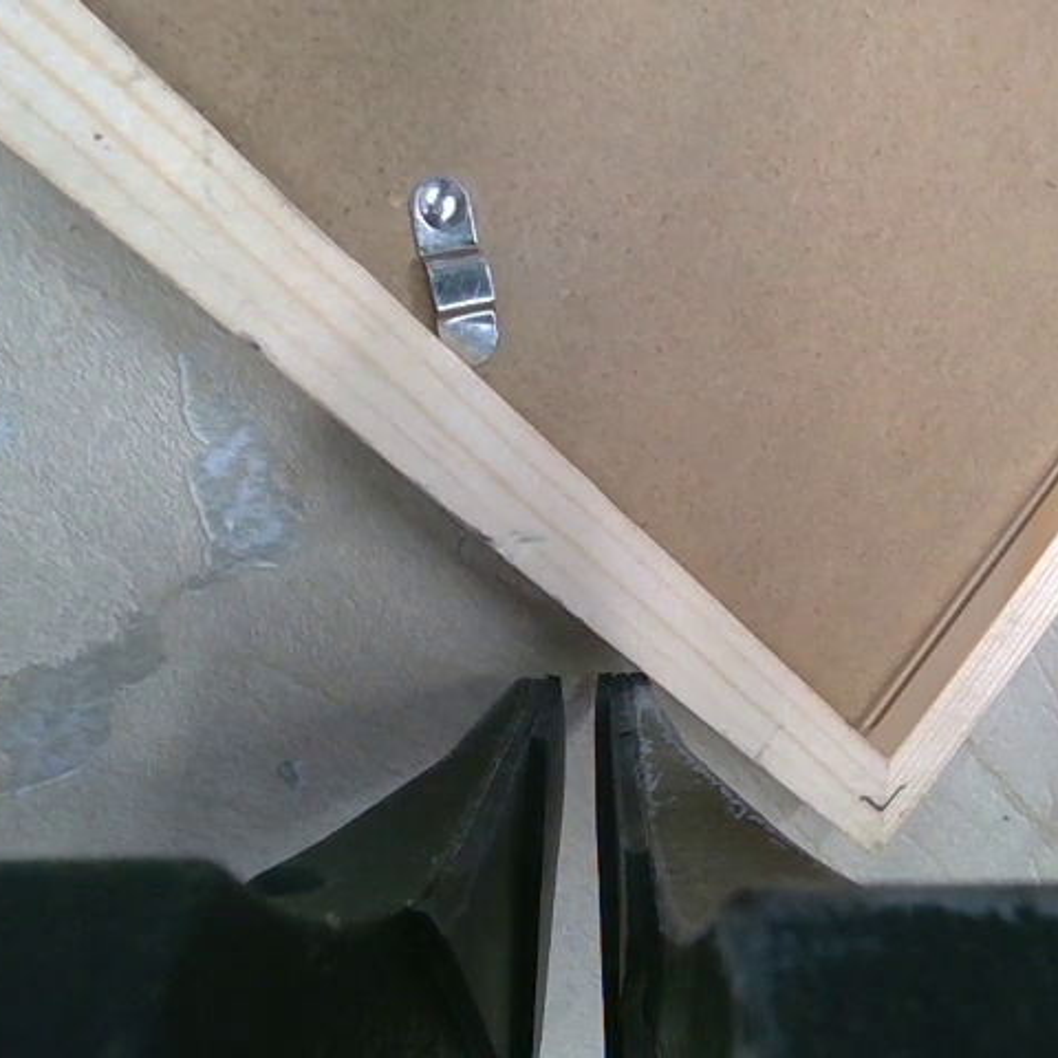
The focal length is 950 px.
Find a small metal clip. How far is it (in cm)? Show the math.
Pixel: (441, 199)
Edge pixels: (434, 178), (478, 365)
Size in the image = √((478 − 434)² + (365 − 178)²) = 192 px
Real size ≈ 2.4 cm
Depth = focal length × real size ÷ size in the image = 950 × 2.4 ÷ 192 = 11.9 cm
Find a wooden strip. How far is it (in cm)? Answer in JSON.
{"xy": [25, 60], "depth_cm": 8.8}
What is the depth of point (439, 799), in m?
0.09
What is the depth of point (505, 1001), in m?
0.09
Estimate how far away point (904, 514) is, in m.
0.17
